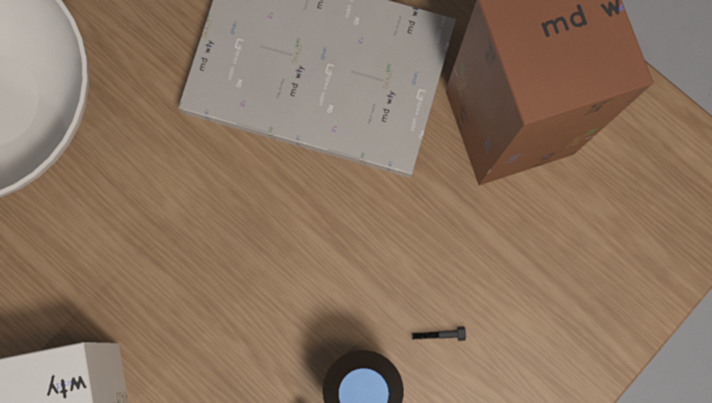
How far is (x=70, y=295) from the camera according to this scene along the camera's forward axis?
0.726 metres

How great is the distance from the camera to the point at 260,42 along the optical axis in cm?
73.8

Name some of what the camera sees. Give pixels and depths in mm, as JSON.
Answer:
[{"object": "bolt", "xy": [442, 334], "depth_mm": 715}, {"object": "book", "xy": [321, 75], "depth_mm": 734}]

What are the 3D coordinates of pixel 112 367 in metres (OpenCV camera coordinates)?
(-0.171, 0.116, 0.687)

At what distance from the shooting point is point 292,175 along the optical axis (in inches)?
29.13

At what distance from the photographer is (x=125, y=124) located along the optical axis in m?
0.746

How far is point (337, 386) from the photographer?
2.022 feet

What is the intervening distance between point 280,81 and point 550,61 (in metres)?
0.251

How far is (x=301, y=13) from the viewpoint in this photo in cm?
74.1

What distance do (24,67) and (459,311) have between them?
1.242 feet

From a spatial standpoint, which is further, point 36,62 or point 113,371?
point 36,62

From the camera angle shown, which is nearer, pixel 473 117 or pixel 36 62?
pixel 473 117

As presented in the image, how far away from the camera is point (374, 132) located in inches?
28.64

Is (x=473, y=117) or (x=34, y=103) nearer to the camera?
(x=473, y=117)

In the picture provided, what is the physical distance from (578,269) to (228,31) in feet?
1.043

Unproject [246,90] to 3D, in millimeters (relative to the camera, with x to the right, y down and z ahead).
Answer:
(-82, -83, 732)

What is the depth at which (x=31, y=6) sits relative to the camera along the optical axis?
72.8cm

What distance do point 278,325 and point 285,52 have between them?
20.4 cm
